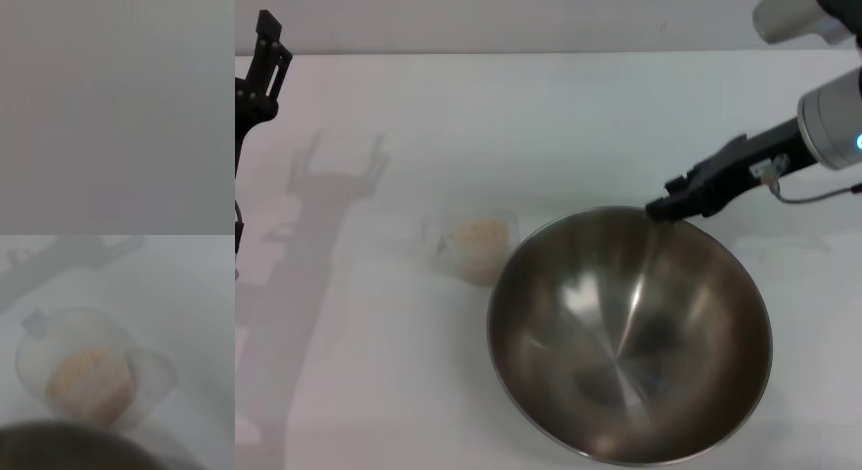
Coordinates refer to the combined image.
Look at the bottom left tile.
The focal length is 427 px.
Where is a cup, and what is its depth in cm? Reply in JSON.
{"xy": [92, 368], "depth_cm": 32.7}
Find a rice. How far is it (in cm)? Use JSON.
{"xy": [89, 386], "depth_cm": 31.8}
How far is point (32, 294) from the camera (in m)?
0.387
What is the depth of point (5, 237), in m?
0.434
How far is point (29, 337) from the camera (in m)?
0.361
